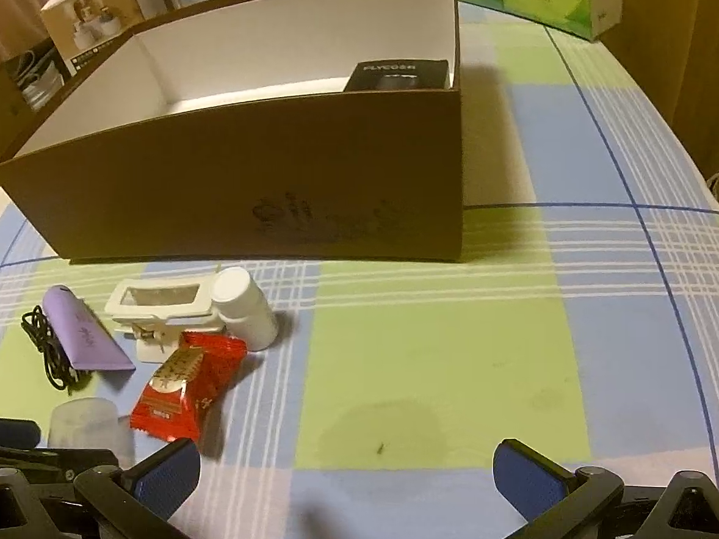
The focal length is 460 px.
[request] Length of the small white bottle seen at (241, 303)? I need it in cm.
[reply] Around 5.0 centimeters long.
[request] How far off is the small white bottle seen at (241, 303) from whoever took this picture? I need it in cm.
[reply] That's 23.3 centimeters.
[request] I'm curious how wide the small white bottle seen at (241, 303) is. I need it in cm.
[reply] roughly 2.7 centimeters
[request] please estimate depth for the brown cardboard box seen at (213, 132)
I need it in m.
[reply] About 0.213 meters.
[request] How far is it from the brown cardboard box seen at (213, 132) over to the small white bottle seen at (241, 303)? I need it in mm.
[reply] approx 92 millimeters
